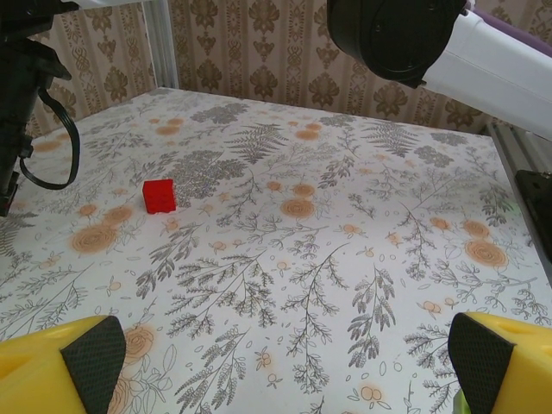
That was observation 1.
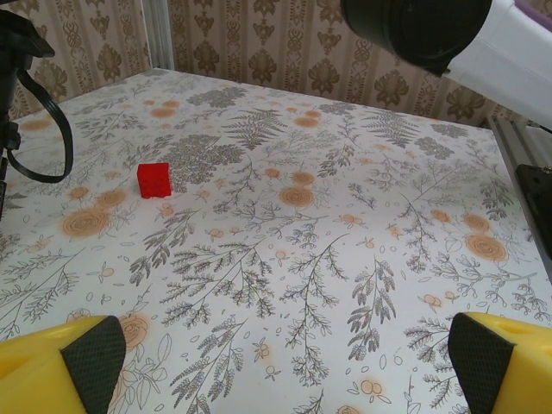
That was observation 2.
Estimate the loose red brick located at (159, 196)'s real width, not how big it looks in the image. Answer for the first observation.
1.3 inches.
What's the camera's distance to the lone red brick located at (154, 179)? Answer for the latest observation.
14.0 inches.
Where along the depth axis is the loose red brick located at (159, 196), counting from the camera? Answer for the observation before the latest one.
14.5 inches.
